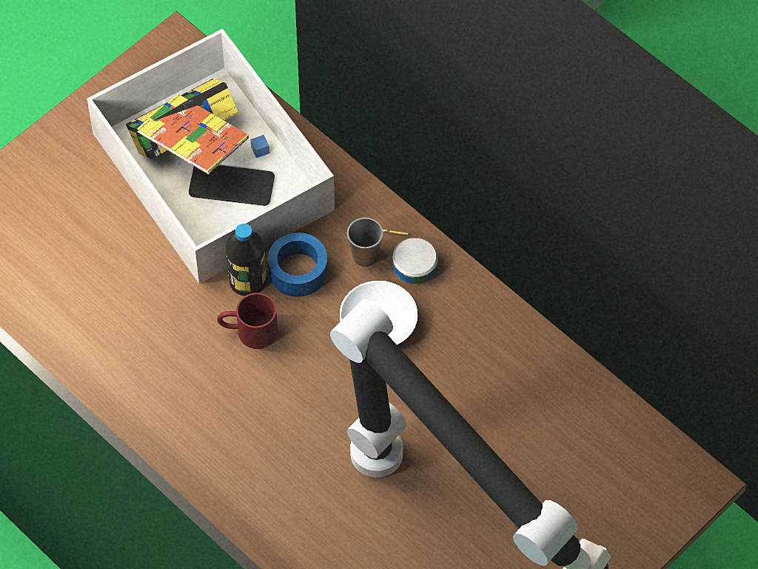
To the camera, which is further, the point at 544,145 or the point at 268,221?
the point at 544,145

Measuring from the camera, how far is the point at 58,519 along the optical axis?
16.547ft

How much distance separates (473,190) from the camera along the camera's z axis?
17.603ft

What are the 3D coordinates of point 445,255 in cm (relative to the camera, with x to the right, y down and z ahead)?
(12.6, -5.5, 474.7)

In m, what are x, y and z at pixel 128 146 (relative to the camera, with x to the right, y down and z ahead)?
(-0.483, -0.266, 4.866)

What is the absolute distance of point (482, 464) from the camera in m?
4.084

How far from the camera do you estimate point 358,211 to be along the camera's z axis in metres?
4.796

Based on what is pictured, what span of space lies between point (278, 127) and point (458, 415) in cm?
93.3

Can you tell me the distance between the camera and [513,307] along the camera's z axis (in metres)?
4.690

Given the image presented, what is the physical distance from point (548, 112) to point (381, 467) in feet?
2.748

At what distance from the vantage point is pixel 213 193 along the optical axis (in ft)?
15.755

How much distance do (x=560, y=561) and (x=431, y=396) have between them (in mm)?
340

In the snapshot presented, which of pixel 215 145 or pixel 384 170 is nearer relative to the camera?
pixel 215 145

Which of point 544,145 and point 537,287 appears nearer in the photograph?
point 544,145

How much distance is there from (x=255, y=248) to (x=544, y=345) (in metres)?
0.563

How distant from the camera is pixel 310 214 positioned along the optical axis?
4.757 metres

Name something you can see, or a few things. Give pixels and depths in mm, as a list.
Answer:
- cup (365, 241): 4742 mm

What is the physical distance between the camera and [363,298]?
15.366 feet
